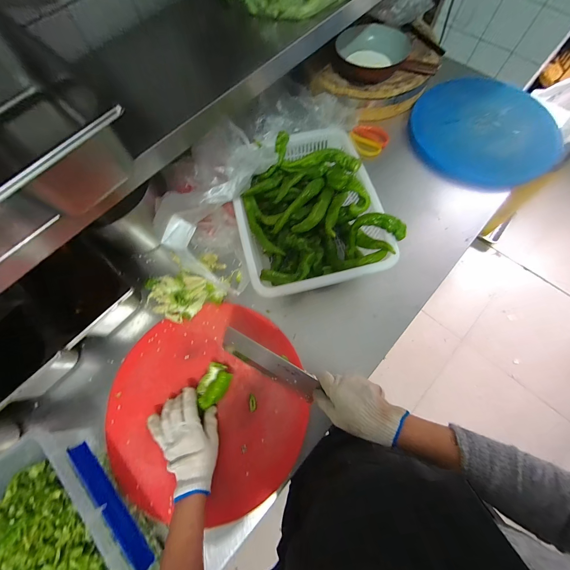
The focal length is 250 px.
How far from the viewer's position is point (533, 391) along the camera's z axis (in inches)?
45.24

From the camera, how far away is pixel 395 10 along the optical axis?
2.037 ft

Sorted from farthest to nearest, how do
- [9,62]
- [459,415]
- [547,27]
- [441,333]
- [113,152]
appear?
[441,333] → [459,415] → [547,27] → [9,62] → [113,152]

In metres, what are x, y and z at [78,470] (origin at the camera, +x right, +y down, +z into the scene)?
(-0.344, 0.310, 0.420)

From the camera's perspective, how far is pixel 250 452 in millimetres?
483

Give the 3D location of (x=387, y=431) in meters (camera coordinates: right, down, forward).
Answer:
(0.144, 0.207, 0.356)

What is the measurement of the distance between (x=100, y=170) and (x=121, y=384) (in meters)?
0.42

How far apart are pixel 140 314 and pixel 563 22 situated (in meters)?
1.42

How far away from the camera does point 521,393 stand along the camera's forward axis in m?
1.15

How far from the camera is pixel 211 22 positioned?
0.53 meters

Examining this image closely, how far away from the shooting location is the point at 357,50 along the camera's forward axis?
26.30 inches

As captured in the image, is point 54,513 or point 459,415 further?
point 459,415

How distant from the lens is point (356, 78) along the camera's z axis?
683 mm

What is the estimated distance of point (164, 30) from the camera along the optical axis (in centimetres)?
52.0

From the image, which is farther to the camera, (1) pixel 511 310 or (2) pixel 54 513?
(1) pixel 511 310

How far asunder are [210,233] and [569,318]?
171.1 cm

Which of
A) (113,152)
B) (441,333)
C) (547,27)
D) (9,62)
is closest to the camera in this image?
(113,152)

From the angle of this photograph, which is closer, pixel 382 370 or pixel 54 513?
pixel 54 513

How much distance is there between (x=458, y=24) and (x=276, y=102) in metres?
0.73

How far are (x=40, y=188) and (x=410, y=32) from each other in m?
0.91

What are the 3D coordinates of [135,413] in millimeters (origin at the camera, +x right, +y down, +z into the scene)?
(-304, 261, 512)

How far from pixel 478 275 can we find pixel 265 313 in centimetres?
127.4

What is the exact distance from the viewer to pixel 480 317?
126.9 centimetres
